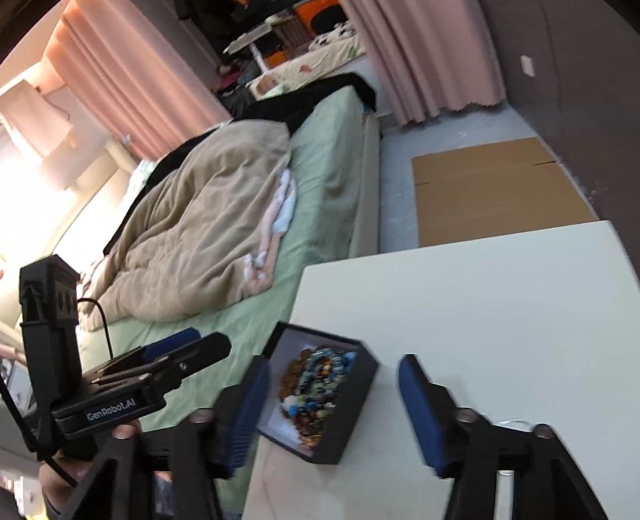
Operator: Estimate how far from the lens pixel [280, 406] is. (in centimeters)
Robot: ~28.2 cm.
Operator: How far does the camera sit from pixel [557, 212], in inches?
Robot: ~27.5 in.
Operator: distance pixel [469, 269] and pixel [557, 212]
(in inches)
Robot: ~31.0 in.
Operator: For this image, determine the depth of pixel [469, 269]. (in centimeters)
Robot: ~28.4 cm.
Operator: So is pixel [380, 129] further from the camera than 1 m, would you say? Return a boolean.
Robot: True
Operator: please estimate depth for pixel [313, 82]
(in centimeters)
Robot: ~115.8 cm.
